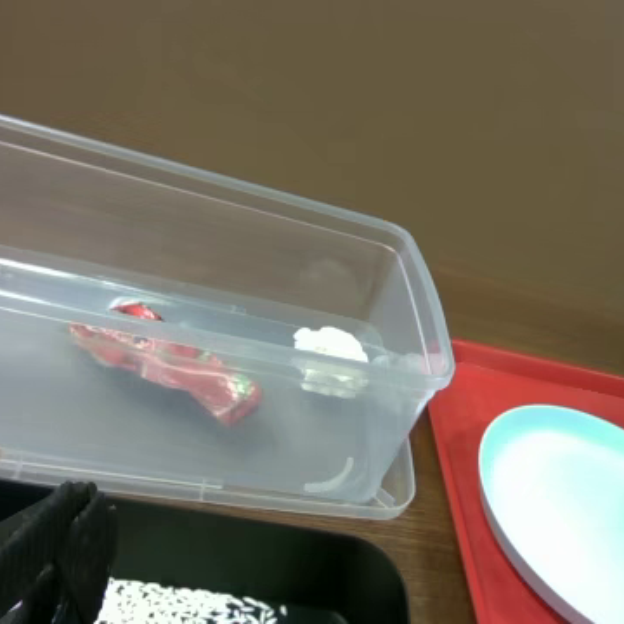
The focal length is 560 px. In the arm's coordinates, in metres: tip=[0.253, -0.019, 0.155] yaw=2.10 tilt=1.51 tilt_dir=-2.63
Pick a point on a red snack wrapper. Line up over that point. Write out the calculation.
Red snack wrapper: pixel (167, 361)
Where the gripper would land: below the image
Gap right in the image ≈ -0.066 m
Gap up in the image ≈ 0.124 m
Image right, in the arm's axes = (cos(yaw), sin(yaw)) = (cos(2.10), sin(2.10)) = (-0.505, 0.863)
Image up, in the arm's axes = (-sin(yaw), cos(yaw)) = (-0.863, -0.505)
Move = gap right × image right + gap up × image up = -0.066 × (-0.505, 0.863) + 0.124 × (-0.863, -0.505) = (-0.074, -0.120) m
Target = tip + move = (0.253, -0.019) + (-0.074, -0.120) = (0.179, -0.139) m
Length of the move = √((-0.074)² + (-0.120)²) = 0.141 m
Lined up already (within 0.02 m)? 0.141 ≥ 0.02, so no
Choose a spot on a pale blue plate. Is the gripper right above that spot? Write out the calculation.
Pale blue plate: pixel (590, 503)
Where the gripper would land: below the image
Gap right in the image ≈ 0.200 m
Gap up in the image ≈ 0.195 m
Image right, in the arm's axes = (cos(yaw), sin(yaw)) = (cos(2.10), sin(2.10)) = (-0.505, 0.863)
Image up, in the arm's axes = (-sin(yaw), cos(yaw)) = (-0.863, -0.505)
Move = gap right × image right + gap up × image up = 0.200 × (-0.505, 0.863) + 0.195 × (-0.863, -0.505) = (-0.269, 0.074) m
Target = tip + move = (0.253, -0.019) + (-0.269, 0.074) = (-0.016, 0.055) m
Length of the move = √((-0.269)² + 0.074²) = 0.279 m
Lined up (within 0.02 m)? 0.279 ≥ 0.02, so no
